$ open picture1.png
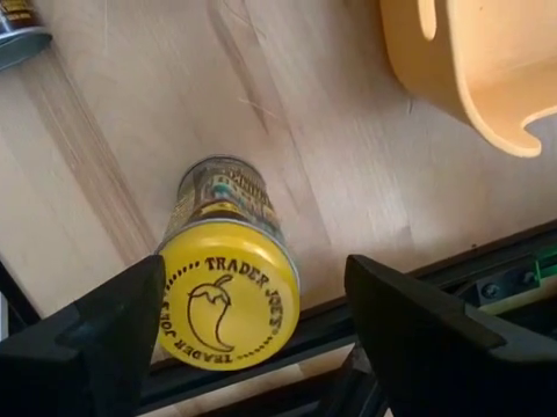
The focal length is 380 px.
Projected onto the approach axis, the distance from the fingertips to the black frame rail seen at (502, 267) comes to 0.085 meters.
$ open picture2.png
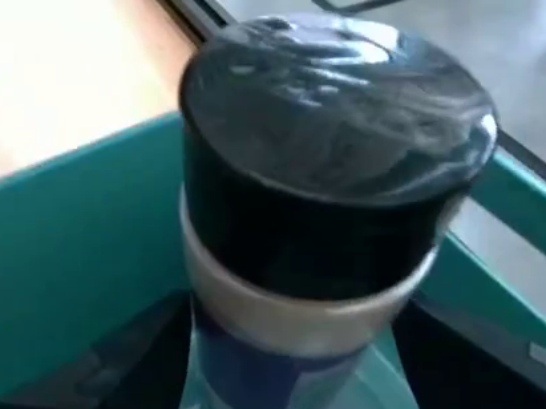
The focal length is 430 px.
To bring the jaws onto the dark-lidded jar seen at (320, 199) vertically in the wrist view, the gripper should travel 0.041 meters up.
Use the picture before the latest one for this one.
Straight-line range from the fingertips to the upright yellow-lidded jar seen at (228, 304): 0.013 meters.
